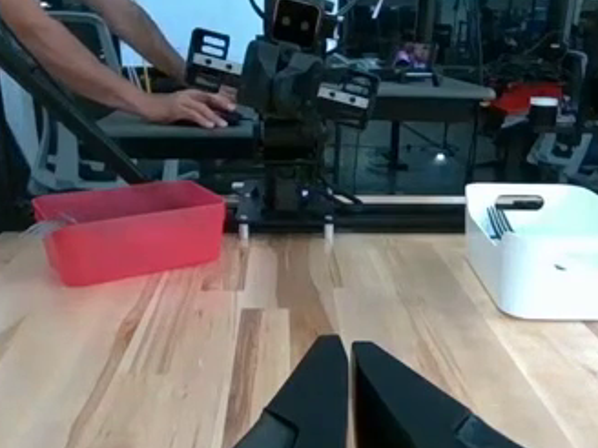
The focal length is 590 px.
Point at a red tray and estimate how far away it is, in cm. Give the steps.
Location: (141, 230)
Edge pixels: (43, 243), (223, 221)
Span in the image = sqrt((223 - 43)^2 + (243 - 221)^2) = 181 px
Actual span ≈ 18.3 cm
Distance from the camera = focal length * actual span / span in the image = 590 * 18.3 / 181 = 59.7 cm
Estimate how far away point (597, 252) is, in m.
0.500
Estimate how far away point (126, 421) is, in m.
0.392
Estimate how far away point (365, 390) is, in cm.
8.6
